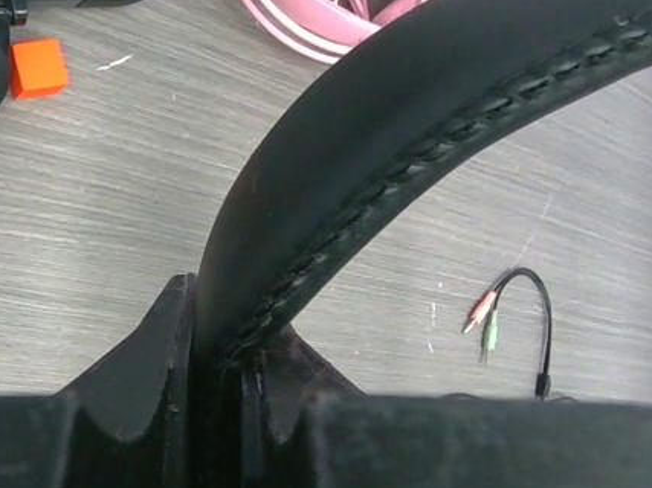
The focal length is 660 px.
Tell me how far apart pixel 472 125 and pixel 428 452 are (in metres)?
0.051

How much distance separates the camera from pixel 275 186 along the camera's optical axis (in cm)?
8.8

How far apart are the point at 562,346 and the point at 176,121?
0.438 meters

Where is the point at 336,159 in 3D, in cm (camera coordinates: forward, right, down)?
(8.3, 0.1, -1.1)

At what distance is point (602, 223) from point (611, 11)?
685mm

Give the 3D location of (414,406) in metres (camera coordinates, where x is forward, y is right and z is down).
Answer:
(0.037, 0.005, 0.009)

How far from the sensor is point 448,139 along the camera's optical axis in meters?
0.079

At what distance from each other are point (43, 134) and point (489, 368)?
16.20 inches

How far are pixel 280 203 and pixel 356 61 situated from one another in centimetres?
2.3

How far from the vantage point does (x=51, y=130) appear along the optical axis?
0.350 meters

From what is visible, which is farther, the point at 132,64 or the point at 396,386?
the point at 396,386

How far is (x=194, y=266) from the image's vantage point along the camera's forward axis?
406 mm

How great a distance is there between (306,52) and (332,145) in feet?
1.234

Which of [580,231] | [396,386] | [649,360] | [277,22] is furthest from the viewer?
[649,360]

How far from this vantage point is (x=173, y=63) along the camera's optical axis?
403 millimetres

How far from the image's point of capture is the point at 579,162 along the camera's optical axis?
0.698m

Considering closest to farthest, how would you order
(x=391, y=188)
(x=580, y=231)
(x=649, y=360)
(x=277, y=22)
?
(x=391, y=188) → (x=277, y=22) → (x=580, y=231) → (x=649, y=360)

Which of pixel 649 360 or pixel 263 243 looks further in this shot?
pixel 649 360

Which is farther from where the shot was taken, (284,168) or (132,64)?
(132,64)

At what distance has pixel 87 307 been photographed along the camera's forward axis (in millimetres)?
360

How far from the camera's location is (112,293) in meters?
0.370

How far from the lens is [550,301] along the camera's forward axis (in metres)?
0.649

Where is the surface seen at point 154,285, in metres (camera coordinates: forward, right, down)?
(0.388, -0.103, 0.025)
